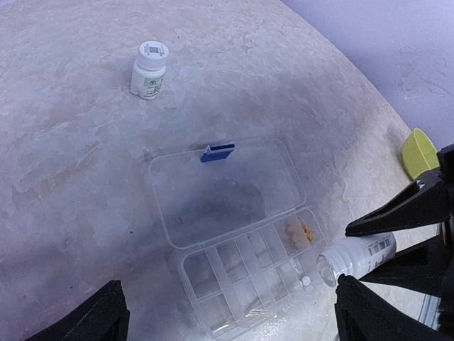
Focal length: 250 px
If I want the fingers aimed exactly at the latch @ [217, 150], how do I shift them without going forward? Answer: Left: 9 millimetres; up: 10 millimetres.
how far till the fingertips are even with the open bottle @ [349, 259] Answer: Roughly 39 millimetres.
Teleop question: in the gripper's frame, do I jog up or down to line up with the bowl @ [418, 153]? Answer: Down.
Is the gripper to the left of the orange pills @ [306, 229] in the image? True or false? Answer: True.
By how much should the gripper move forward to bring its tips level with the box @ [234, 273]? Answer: Roughly 61 millimetres.
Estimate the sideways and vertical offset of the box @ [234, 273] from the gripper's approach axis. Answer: Right: 4 millimetres; down: 58 millimetres.
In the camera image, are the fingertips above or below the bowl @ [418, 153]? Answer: Below.
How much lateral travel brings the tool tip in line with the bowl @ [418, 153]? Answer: Right: 307 millimetres.
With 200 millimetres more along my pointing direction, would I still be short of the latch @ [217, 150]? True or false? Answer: False.
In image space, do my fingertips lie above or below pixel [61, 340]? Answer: Above.
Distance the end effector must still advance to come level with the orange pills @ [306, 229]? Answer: Roughly 111 millimetres.
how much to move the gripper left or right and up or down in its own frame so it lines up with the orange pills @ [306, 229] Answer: Right: 72 millimetres; down: 58 millimetres.
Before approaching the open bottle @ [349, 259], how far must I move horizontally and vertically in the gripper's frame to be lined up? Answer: Right: 77 millimetres; down: 26 millimetres.
